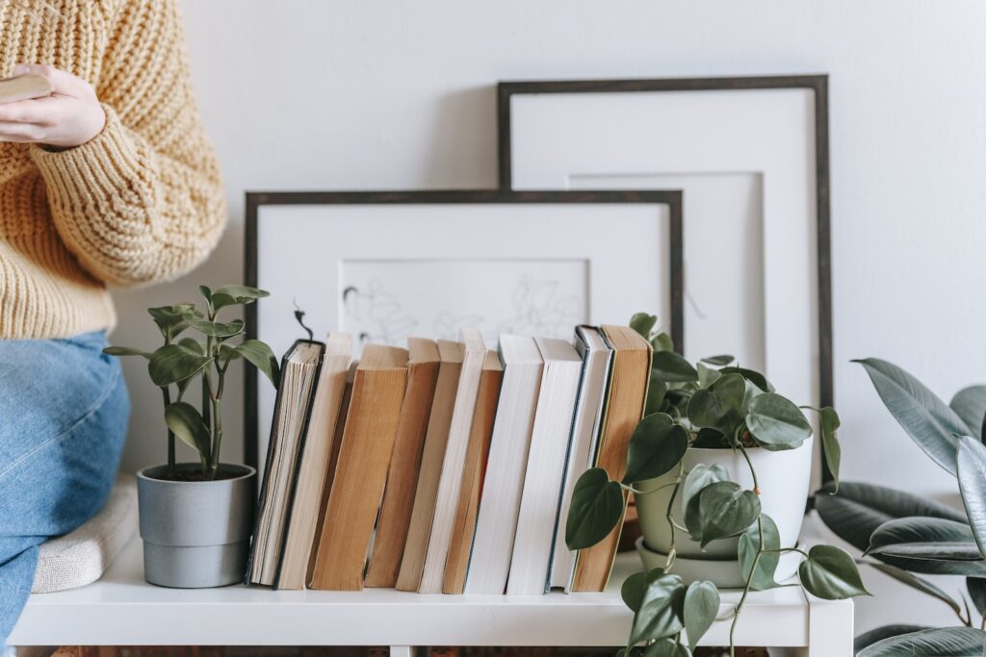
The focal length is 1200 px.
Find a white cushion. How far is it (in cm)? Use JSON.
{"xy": [89, 543], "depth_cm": 96.7}
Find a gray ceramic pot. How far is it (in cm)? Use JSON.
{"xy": [195, 526], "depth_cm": 93.7}
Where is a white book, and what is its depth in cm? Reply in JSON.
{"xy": [580, 442], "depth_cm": 93.1}
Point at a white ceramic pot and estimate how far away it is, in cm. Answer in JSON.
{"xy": [774, 501], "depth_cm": 92.0}
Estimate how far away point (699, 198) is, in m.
1.162
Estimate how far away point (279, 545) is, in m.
0.951
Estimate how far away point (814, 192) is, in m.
1.148
